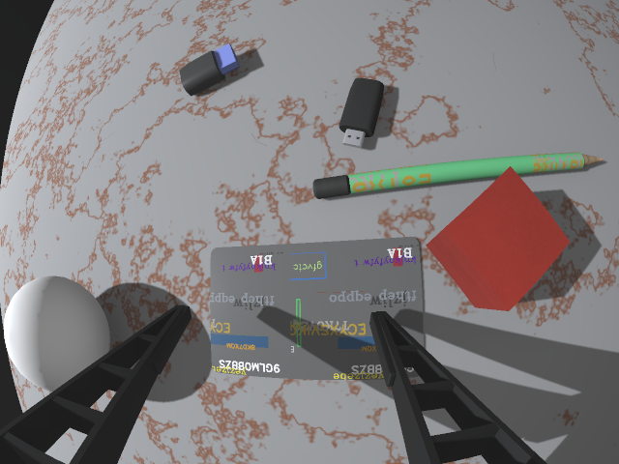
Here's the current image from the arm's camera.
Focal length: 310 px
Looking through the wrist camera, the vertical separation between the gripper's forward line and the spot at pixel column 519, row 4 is 6.2 inches up.
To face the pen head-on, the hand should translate 2.5 inches right and 1.9 inches up.
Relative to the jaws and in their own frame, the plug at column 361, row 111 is 1.3 inches right, 2.8 inches up and 1.6 inches forward.
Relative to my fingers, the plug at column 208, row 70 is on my left.
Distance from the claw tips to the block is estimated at 3.0 inches.
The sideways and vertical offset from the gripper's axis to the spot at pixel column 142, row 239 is 2.9 inches left and 0.5 inches up.
